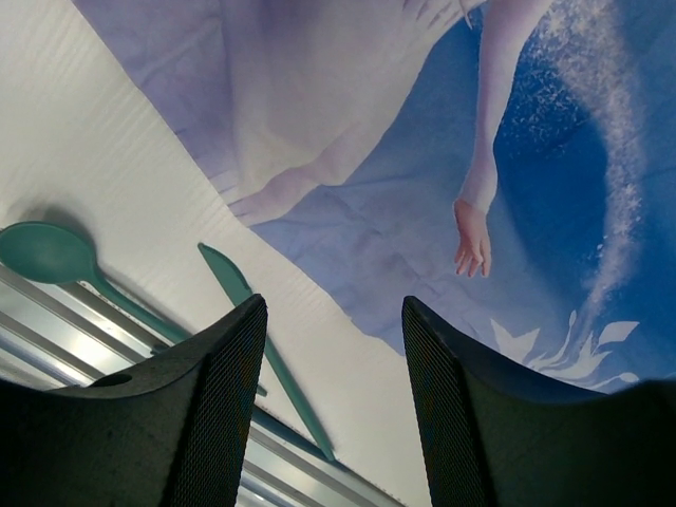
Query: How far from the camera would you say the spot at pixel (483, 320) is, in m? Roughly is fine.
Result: I'd say 0.25 meters.
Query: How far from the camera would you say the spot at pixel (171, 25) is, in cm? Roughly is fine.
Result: Close to 18 centimeters.
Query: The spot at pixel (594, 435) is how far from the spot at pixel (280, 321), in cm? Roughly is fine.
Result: Roughly 22 centimeters.
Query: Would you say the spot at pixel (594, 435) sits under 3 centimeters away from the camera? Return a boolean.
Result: false
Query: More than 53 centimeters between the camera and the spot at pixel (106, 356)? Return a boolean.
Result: false
